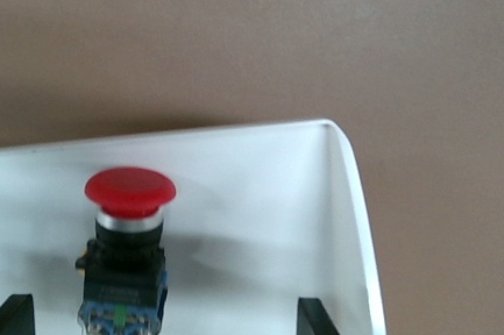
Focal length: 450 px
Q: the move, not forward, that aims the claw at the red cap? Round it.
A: left: 2 cm, up: 3 cm
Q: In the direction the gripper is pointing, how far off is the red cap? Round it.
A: 4 cm
